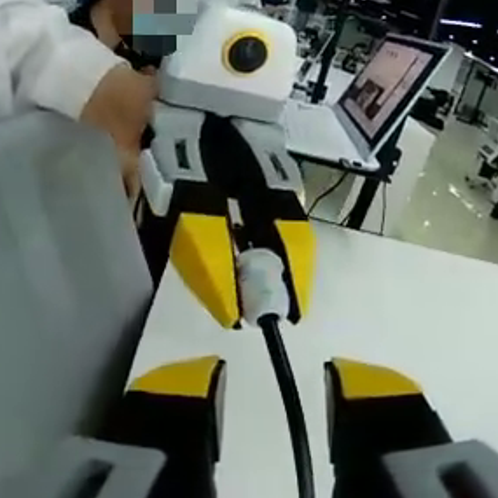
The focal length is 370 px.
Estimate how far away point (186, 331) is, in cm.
38.9
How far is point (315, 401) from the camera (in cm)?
35.2
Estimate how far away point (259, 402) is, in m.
0.33
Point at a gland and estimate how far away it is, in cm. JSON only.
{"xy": [261, 290], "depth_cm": 14.8}
